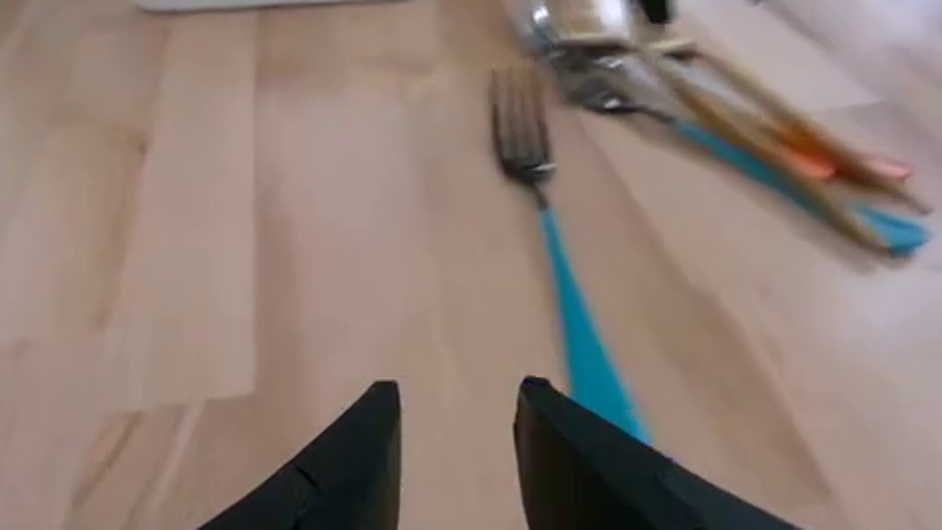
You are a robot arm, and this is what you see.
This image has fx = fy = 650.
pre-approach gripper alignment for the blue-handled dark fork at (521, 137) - Right: 0.037 m, then up: 0.022 m.
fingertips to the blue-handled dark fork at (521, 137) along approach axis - 0.178 m.
